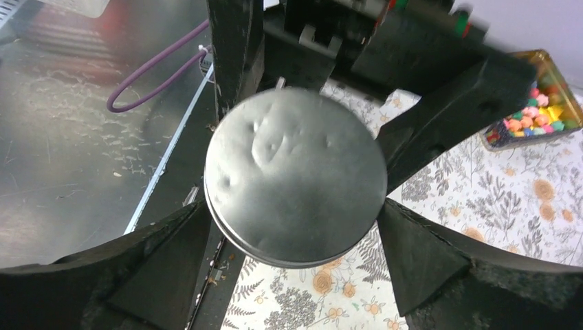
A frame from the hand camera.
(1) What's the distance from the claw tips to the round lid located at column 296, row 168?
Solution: 0.025 meters.
